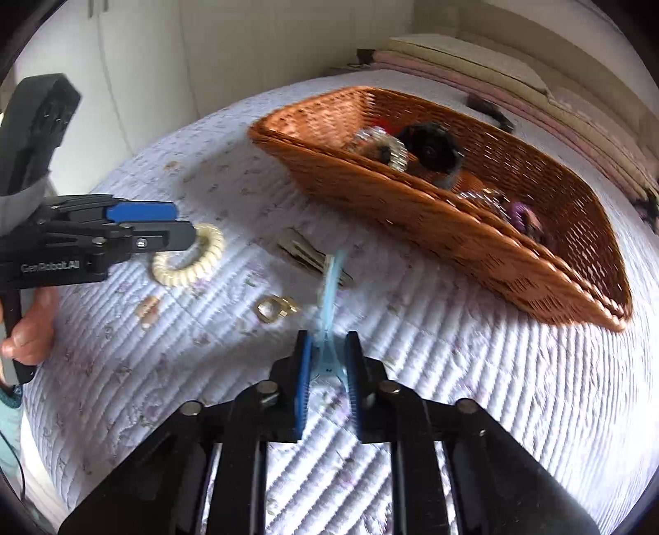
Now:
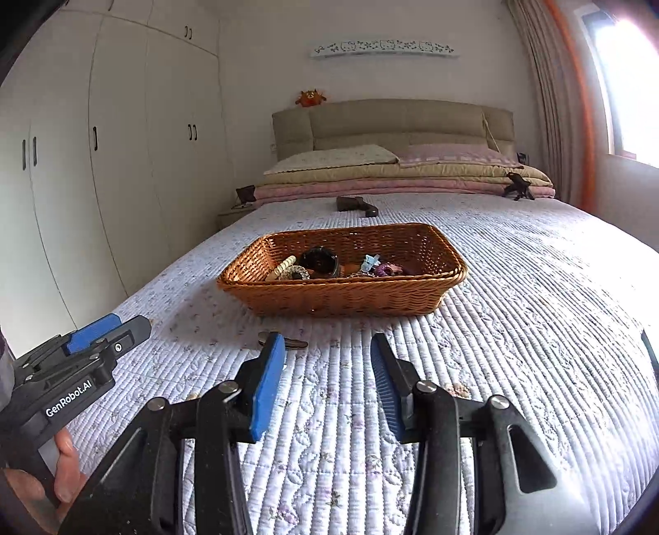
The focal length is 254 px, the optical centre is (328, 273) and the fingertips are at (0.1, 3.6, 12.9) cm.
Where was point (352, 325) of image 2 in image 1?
[438, 282]
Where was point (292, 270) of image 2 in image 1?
[384, 142]
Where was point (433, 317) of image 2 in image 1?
[547, 334]
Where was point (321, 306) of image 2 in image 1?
[405, 224]
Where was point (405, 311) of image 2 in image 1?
[522, 304]
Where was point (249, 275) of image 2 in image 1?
[315, 130]
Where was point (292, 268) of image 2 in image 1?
[384, 139]
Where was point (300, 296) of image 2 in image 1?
[379, 194]
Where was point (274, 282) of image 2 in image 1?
[347, 154]
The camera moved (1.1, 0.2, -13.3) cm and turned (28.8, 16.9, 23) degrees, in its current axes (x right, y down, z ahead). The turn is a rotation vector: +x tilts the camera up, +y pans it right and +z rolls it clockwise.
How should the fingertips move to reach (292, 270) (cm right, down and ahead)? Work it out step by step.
Same point in image 1: (384, 142)
Lens distortion: too large to triangulate
Estimated depth ≈ 32.1 cm
Right of the camera = (x - centre x) * depth / focal length = (292 - 328) * 32.1 / 254 = -4.5 cm
Down from the camera = (y - centre y) * depth / focal length = (270 - 273) * 32.1 / 254 = -0.4 cm
Offset = (right, down, depth) - fingertips = (-4.5, -0.4, 32.1) - (0.1, 3.6, 12.9) = (-4.6, -4.0, 19.2) cm
If I closed now, would that point be between the fingertips? no
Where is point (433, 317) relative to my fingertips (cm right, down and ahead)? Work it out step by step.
Same point in image 1: (547, 334)
Lens distortion: too large to triangulate
Estimated depth ≈ 27.6 cm
Right of the camera ≈ 12.3 cm
Down from the camera ≈ 5.2 cm
Offset = (right, down, depth) - fingertips = (12.3, 5.2, 27.6) - (0.1, 3.6, 12.9) = (12.2, 1.6, 14.7) cm
If I closed now, would that point be between the fingertips? no
